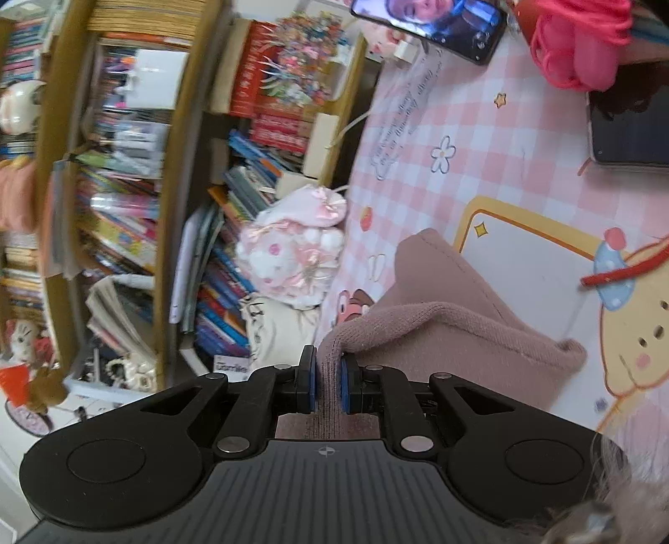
Pulling a string tight with the plush toy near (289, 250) as the anchor and the phone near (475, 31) as the far end, which way does it stretch in the image, left or right?
A) left
B) right
-> B
Someone facing the camera is told to glance toward the phone. With 12 o'clock straight ahead, should they glance nearer 3 o'clock or 9 o'clock?
A) 9 o'clock
B) 3 o'clock
-> A
